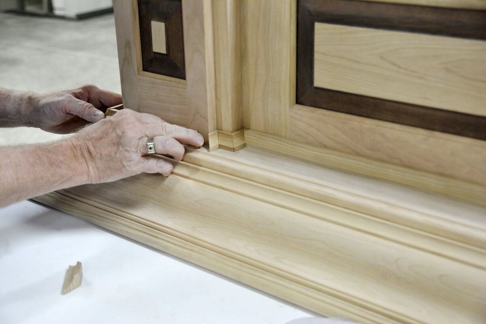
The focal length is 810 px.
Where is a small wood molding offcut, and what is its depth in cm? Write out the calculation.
Pixel: (72, 278)
Edges: (65, 294), (79, 262)
Size in the image = √((79 - 65)² + (294 - 262)²) = 35 px
Actual size ≈ 4.6 cm
Depth = focal length · actual size / size in the image = 810 · 4.6 / 35 = 106.5 cm
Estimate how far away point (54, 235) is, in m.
1.15
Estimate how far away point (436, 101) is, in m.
0.98
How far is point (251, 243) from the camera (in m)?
1.06
